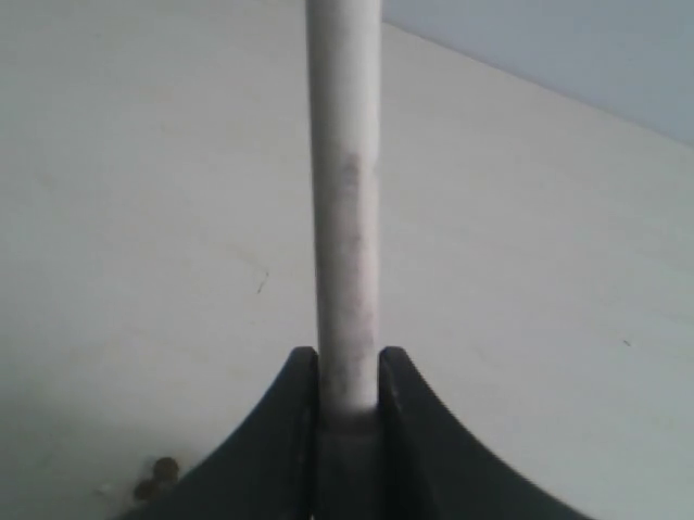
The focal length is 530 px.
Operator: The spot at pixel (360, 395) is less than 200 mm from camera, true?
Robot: Yep.
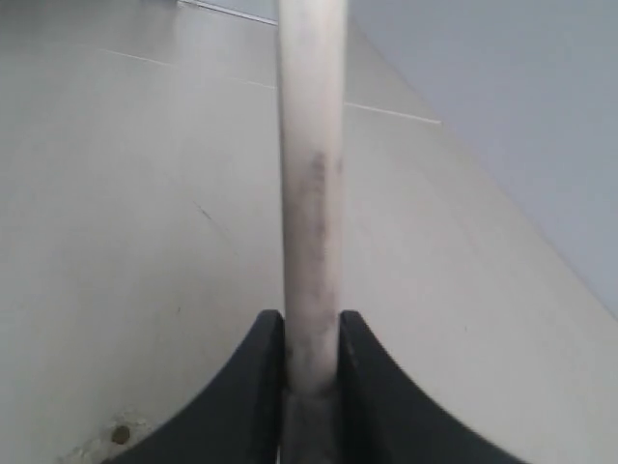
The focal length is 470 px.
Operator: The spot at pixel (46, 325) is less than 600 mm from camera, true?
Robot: Yep.
